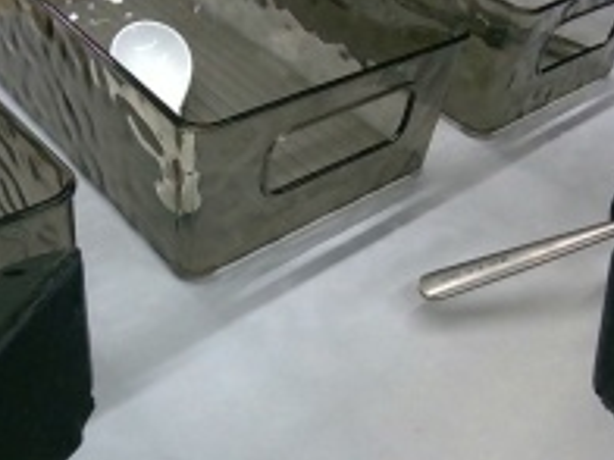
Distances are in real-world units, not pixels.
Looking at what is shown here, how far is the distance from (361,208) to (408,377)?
0.10 m

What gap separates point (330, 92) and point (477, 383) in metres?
0.12

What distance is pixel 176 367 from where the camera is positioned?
24.4cm

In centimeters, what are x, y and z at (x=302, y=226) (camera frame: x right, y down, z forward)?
(-0.2, -0.1, 30.6)

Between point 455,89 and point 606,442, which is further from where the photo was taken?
point 455,89

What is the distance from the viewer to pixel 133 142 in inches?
10.12

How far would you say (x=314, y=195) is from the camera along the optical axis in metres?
0.30

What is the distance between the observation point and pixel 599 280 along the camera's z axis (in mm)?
311

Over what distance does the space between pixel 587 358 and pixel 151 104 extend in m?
0.20

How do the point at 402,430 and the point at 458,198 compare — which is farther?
the point at 458,198

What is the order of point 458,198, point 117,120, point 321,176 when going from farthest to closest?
point 458,198, point 321,176, point 117,120

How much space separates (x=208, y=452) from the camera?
222mm

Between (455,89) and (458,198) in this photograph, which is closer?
(458,198)

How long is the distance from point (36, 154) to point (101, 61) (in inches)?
2.29

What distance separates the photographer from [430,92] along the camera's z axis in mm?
309

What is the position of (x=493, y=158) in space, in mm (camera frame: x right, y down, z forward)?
(101, -39, 371)

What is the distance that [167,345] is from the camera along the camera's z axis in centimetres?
25.0

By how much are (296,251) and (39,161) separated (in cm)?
12.2

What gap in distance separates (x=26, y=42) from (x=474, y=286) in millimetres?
224

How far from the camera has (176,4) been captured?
45.0 centimetres

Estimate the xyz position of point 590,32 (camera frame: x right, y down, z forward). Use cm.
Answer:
(16.6, -11.6, 40.4)

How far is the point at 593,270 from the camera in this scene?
31.5 centimetres

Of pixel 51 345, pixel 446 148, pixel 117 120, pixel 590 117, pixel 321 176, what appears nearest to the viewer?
pixel 51 345
